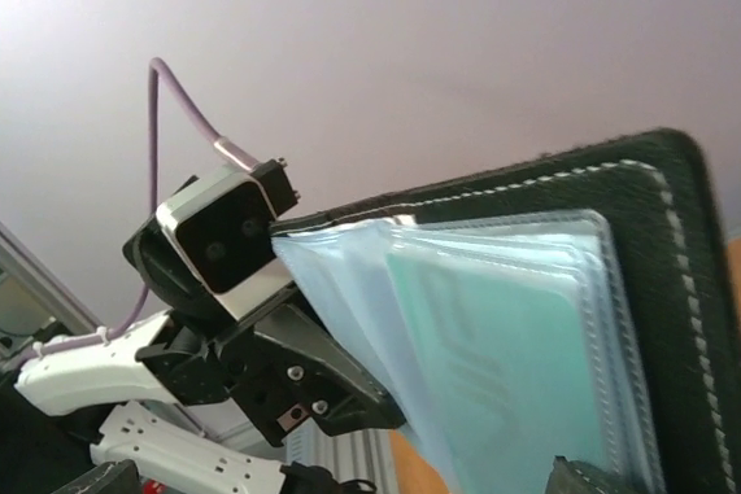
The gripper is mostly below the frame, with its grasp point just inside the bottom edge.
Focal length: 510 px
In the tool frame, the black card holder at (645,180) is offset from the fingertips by 3.6 cm right, 5.9 cm up and 1.0 cm back.
